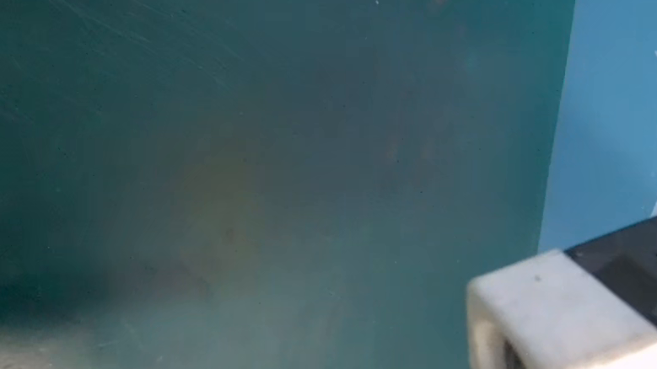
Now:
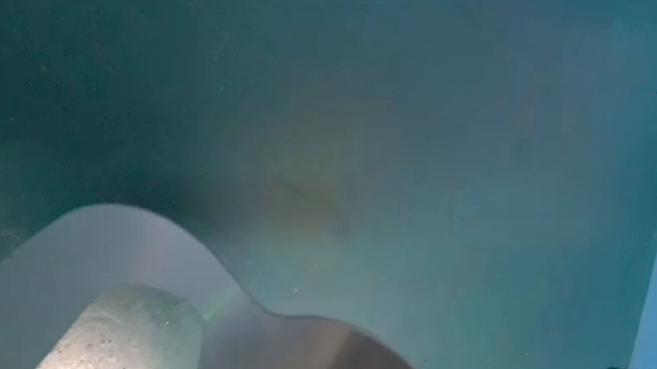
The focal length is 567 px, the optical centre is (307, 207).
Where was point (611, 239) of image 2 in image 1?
[491, 250]
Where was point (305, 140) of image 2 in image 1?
[155, 219]
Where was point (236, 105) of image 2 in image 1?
[75, 201]
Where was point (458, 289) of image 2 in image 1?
[336, 325]
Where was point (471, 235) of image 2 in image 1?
[344, 273]
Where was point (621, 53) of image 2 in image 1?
[480, 83]
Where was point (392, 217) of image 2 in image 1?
[258, 273]
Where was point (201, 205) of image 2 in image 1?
[47, 301]
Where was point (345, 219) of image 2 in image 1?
[206, 284]
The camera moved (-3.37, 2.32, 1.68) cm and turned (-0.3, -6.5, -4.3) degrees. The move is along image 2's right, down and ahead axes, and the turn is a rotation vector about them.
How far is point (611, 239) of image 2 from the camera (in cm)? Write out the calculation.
Same point in image 1: (491, 250)
Lens distortion: small
Corrected for the turn = (491, 250) rotated by (0.3, 6.5, 4.3) degrees = (561, 266)
Parallax in x = 561 - 611 = -50 px
Pixels from centre = 561 - 307 = 254 px
Depth = (focal length * move right - pixels from centre * move ahead) / parallax = (567 * (-3.37) - 254 * 1.68) / (-50) = (-1910.79 - 426.72) / (-50) = -2337.51 / (-50) = 46.8 cm
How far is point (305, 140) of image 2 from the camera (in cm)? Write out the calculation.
Same point in image 1: (155, 219)
Lens distortion: small
Corrected for the turn = (155, 219) rotated by (0.3, 6.5, 4.3) degrees = (222, 207)
Parallax in x = 222 - 305 = -83 px
Pixels from centre = 222 - 307 = -85 px
Depth = (focal length * move right - pixels from centre * move ahead) / parallax = (567 * (-3.37) - (-85) * 1.68) / (-83) = (-1910.79 - (-142.8)) / (-83) = -1767.99 / (-83) = 21.3 cm
